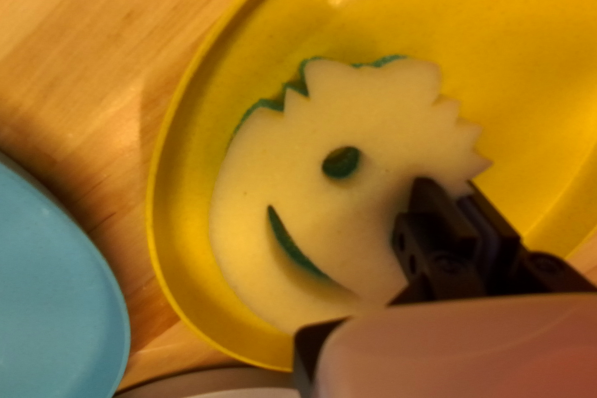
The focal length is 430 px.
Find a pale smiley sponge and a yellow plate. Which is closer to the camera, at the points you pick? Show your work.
Pale smiley sponge: at (350, 105), depth ≈ 13.8 cm
Yellow plate: at (548, 61), depth ≈ 19.3 cm
Comparison: 13.8 < 19.3
Closer to the camera: pale smiley sponge
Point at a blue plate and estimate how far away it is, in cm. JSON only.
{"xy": [6, 325], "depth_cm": 20.0}
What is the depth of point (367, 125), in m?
0.14
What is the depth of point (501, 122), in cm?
20.7
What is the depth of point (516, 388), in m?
0.06
